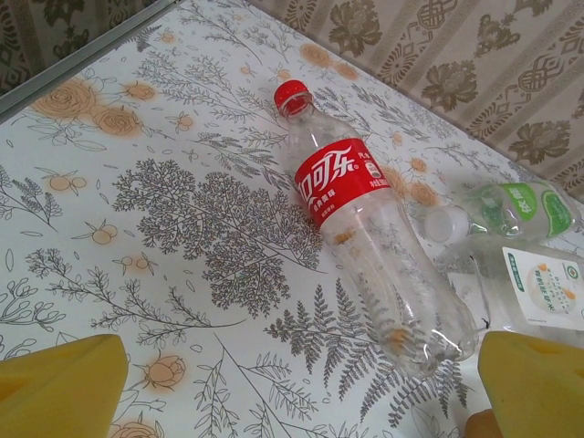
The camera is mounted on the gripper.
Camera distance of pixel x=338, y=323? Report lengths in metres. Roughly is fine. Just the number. 0.25
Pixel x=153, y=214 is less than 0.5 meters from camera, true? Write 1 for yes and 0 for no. 1
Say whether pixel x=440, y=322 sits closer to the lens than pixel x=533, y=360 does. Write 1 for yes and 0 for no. 0
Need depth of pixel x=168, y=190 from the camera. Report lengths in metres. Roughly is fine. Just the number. 0.26
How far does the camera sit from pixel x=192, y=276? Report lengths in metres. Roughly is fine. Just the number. 0.23
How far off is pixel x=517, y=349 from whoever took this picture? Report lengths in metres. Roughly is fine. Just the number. 0.08
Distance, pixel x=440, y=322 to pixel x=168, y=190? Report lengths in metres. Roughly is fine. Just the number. 0.20
